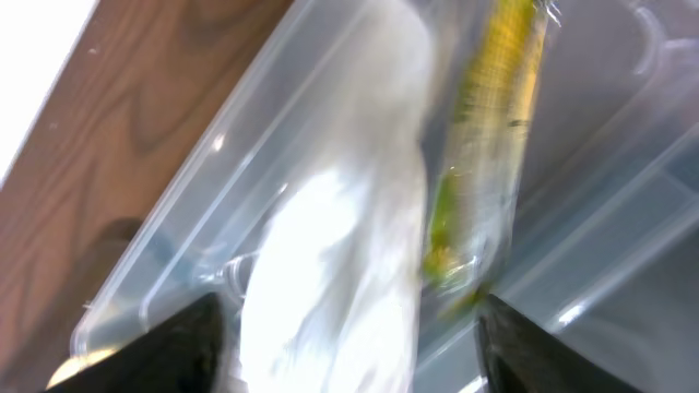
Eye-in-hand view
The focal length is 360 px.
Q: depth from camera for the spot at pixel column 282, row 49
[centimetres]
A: Approximately 22.7 centimetres.
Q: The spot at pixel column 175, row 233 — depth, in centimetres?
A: Approximately 26.4 centimetres.
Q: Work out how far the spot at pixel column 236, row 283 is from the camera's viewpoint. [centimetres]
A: Approximately 25.0 centimetres.
